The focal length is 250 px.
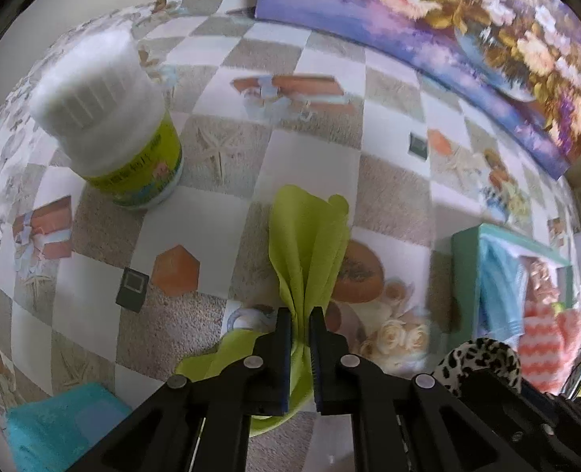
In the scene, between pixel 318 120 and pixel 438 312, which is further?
pixel 318 120

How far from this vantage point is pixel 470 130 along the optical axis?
0.211 meters

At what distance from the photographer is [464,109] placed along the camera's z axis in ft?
0.726

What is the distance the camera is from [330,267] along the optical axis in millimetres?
124

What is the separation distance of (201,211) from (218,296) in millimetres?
52

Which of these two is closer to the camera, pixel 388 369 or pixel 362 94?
pixel 388 369

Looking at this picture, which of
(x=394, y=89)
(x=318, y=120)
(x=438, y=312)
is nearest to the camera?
(x=438, y=312)

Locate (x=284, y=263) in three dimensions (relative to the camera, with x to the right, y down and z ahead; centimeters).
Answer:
(-0.3, 1.4, 12.5)

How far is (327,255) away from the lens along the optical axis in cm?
12.4

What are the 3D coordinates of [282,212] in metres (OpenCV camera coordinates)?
(-0.004, -0.013, 0.130)

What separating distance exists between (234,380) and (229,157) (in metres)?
0.134

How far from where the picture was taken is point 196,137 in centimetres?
15.6

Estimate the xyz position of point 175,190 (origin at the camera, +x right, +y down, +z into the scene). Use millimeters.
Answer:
(-74, -30, 144)

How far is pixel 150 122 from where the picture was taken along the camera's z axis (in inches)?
3.40

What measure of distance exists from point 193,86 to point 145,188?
0.116m

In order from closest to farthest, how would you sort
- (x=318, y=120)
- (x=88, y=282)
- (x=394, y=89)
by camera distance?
(x=88, y=282) < (x=318, y=120) < (x=394, y=89)

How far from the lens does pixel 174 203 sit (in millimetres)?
142

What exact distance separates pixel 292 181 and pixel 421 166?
4.45 inches

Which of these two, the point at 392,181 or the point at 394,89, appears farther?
the point at 394,89

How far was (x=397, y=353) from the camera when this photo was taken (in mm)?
139

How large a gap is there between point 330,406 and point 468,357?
7.8 cm

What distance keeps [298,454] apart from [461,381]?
112mm

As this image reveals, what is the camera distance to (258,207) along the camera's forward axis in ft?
0.490
